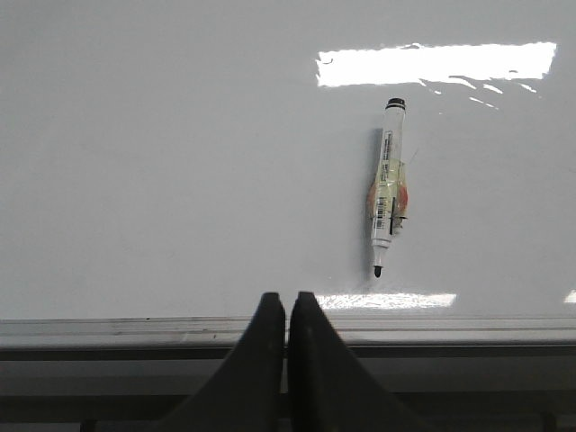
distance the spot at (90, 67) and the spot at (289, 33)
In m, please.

Roughly 0.172 m

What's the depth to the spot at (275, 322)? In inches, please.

Roughly 3.7 in

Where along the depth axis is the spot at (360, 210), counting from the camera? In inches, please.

Roughly 13.6 in

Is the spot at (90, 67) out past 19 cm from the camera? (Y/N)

Y

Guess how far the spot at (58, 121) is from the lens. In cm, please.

Roughly 36.3 cm

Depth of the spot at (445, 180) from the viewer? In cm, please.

Roughly 35.4 cm

